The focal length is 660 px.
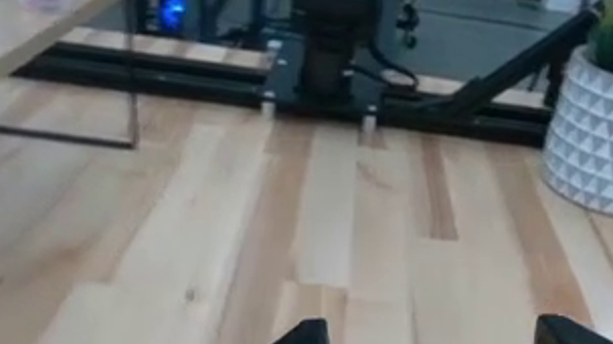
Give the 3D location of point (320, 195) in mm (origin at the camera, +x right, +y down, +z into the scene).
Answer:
(13, 21, 568)

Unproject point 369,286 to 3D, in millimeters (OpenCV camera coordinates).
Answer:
(45, 81, 457)

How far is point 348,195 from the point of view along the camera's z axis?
1.880 feet

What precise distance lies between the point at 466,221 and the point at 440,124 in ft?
0.618

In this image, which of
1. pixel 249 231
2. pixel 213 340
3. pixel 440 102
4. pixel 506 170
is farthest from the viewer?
pixel 440 102

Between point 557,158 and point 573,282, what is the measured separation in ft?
0.562

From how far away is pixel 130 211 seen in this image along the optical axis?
51.5 cm

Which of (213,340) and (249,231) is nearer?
(213,340)

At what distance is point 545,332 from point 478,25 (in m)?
4.326

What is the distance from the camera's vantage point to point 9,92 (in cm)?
68.6

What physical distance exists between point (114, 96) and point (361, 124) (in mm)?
257

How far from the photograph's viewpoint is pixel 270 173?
1.945ft

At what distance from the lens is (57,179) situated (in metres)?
0.547

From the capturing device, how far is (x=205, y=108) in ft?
2.317

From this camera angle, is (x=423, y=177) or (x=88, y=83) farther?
(x=88, y=83)

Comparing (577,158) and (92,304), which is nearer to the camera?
(92,304)

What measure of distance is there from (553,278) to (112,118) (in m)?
0.434

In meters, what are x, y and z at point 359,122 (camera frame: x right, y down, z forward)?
(0.058, -0.052, 0.713)

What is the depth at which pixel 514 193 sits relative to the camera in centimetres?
61.1

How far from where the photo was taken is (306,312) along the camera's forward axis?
42.6cm

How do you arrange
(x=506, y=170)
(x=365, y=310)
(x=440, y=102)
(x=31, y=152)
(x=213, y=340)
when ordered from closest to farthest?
(x=213, y=340)
(x=365, y=310)
(x=31, y=152)
(x=506, y=170)
(x=440, y=102)

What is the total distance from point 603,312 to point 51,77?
59.0cm

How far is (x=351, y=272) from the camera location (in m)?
0.470
